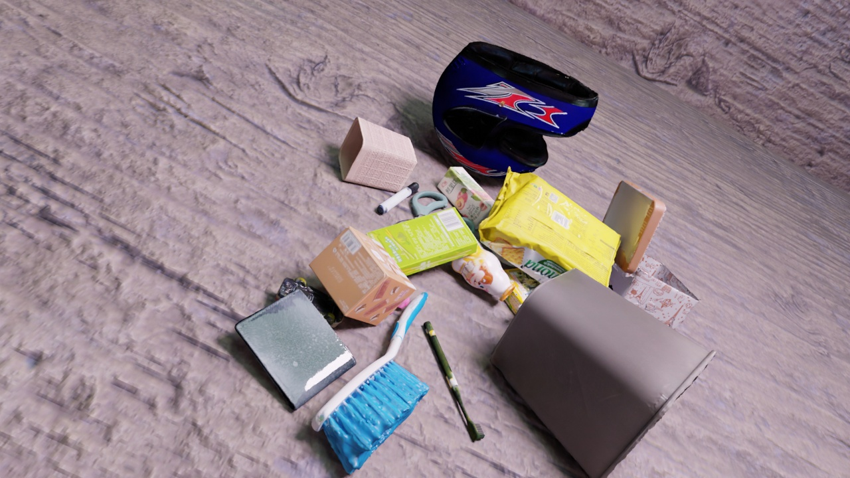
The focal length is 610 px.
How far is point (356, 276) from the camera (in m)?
0.77
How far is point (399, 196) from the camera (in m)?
1.06
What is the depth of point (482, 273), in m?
0.95
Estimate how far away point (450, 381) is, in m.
0.81
